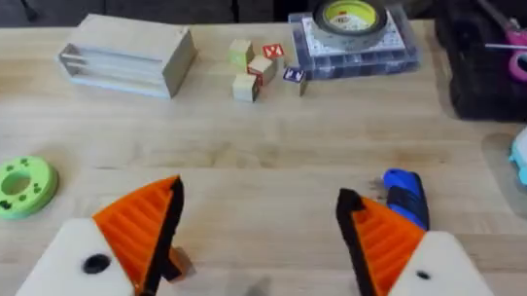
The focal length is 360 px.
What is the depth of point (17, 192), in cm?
47.4
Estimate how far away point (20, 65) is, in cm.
61.7
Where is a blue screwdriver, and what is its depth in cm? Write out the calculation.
Location: (405, 195)
Opposite edges: (386, 202), (425, 196)
Apparent size = √((425 - 386)² + (202 - 196)²) = 39 px
Physical size ≈ 4.5 cm
Distance = focal length × physical size / apparent size = 360 × 4.5 / 39 = 41.5 cm
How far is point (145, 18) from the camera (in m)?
2.136
